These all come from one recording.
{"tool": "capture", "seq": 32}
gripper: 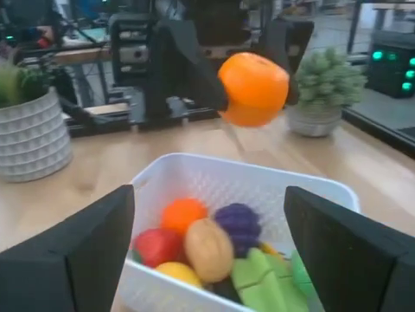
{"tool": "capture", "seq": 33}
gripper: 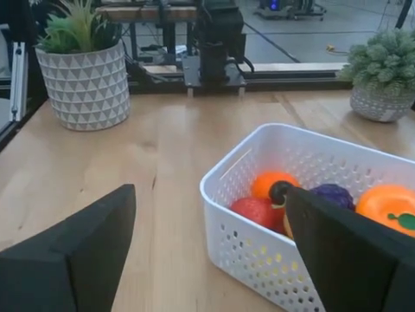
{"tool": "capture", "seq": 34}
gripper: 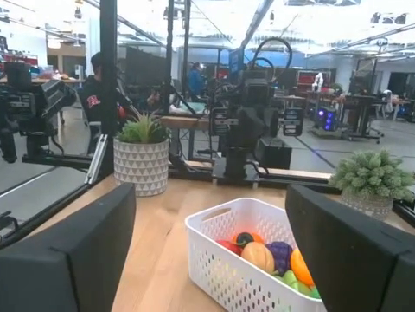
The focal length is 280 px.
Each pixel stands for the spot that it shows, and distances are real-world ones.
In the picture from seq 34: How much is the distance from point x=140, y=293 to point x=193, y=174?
453 millimetres

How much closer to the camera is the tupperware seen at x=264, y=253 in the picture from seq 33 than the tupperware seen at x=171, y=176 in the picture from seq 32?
115 millimetres

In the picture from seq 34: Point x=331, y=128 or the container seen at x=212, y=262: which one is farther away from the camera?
point x=331, y=128

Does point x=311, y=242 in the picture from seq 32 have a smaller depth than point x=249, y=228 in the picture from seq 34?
yes

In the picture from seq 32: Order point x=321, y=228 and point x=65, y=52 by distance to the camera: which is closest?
point x=321, y=228

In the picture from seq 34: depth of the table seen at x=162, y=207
606 millimetres

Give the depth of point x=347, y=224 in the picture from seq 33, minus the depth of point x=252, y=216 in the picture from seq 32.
-210 millimetres

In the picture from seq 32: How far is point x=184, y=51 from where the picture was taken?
205 millimetres

